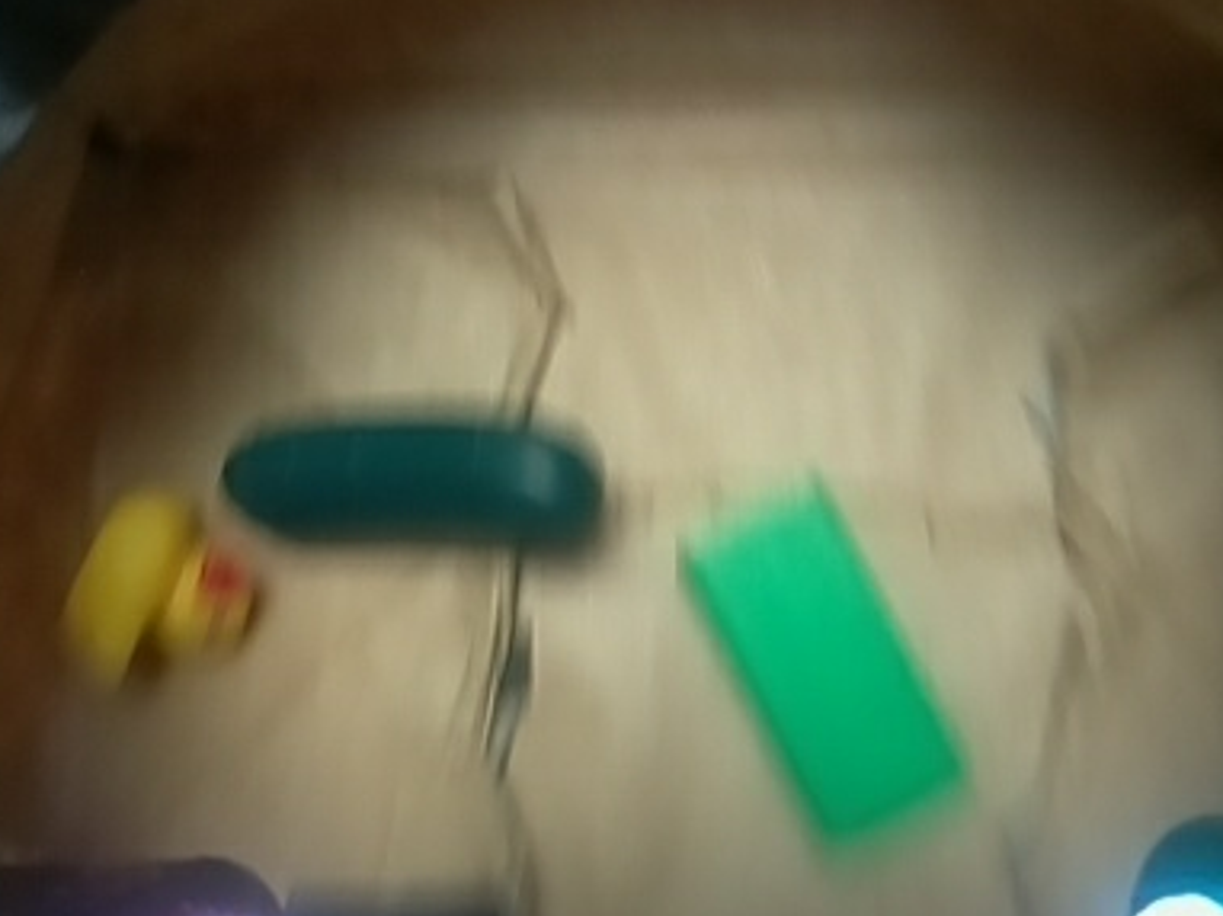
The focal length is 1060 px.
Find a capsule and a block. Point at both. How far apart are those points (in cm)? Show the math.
Capsule: pixel (411, 482), depth ≈ 19.3 cm
Block: pixel (818, 664), depth ≈ 19.8 cm
Difference across the image ≈ 8.2 cm
Depth difference = 19.8 - 19.3 = 0.5 cm
Total distance = sqrt(difference across the image^2 + depth difference^2) = sqrt(8.2^2 + 0.5^2) = 8.2 cm
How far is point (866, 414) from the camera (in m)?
0.21
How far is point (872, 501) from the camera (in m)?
0.21
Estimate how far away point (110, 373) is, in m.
0.22
